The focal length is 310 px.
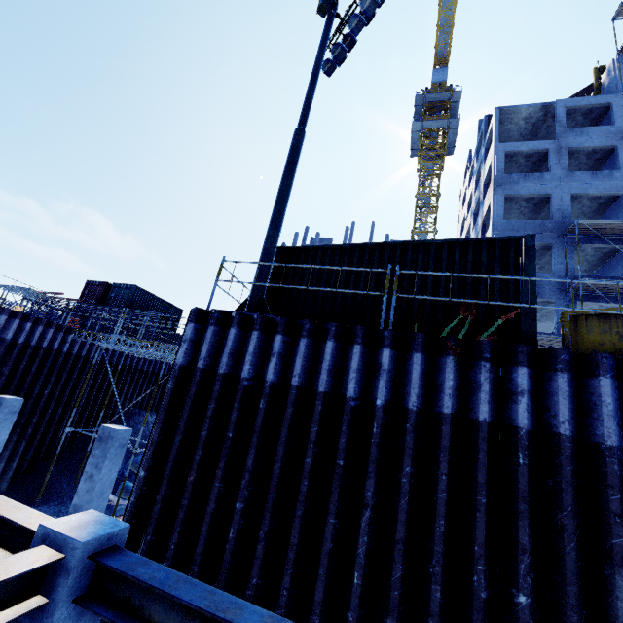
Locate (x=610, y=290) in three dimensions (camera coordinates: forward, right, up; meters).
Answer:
(18.23, 17.52, 1.23)

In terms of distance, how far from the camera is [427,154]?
1531 inches

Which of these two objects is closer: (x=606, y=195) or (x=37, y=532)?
(x=37, y=532)

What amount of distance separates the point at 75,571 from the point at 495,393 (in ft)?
18.1

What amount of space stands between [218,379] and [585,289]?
2241 cm

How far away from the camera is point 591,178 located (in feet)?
70.0

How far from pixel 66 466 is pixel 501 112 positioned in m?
38.3

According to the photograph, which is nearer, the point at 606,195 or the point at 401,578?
the point at 401,578

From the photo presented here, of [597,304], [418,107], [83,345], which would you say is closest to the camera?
[83,345]

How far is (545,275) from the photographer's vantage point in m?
20.0

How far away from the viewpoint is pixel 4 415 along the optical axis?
418 inches

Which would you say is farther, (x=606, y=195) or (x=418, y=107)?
(x=418, y=107)

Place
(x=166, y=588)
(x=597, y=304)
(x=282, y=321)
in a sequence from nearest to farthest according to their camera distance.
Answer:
(x=166, y=588) < (x=282, y=321) < (x=597, y=304)

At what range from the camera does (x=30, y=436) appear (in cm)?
1484

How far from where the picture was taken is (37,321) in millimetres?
14594

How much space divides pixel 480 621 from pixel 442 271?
561 centimetres

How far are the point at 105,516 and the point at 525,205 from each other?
1165 inches

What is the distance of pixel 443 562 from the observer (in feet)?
13.7

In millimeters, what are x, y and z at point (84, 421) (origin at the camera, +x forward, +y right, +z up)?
(17266, -12599, -6124)

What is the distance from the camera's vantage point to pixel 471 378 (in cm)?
491

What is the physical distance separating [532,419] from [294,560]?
13.3 feet

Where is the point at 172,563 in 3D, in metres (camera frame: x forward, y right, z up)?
(5.05, -2.25, -4.08)

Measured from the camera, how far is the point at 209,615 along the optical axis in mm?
2635
